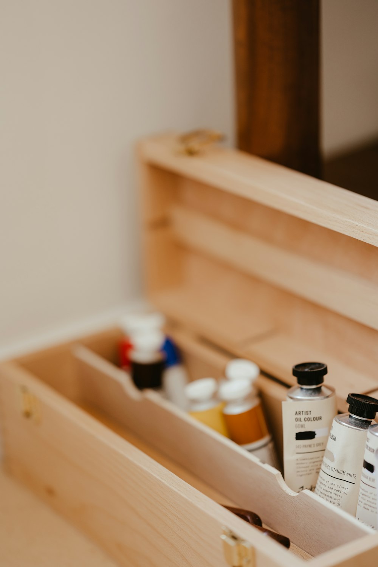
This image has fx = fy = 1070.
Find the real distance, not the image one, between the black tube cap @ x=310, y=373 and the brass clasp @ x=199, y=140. As the crow flies, the black tube cap @ x=310, y=373 to the brass clasp @ x=199, y=140 is 8.4 inches.
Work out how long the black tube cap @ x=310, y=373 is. Based on the photo, the length of the black tube cap @ x=310, y=373 is estimated at 0.8 inches.
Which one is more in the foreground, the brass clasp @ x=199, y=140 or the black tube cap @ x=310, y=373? Looking at the brass clasp @ x=199, y=140 and the black tube cap @ x=310, y=373, what sits nearer the lens is the black tube cap.
